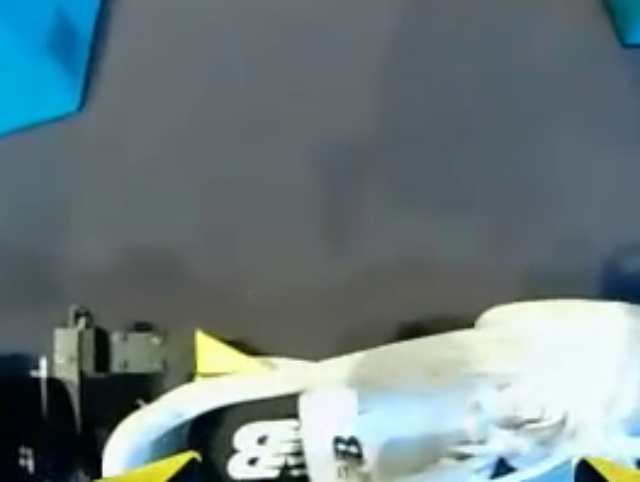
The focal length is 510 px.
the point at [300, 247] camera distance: 30 cm
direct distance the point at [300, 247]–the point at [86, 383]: 15 cm
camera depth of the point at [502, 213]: 29 cm
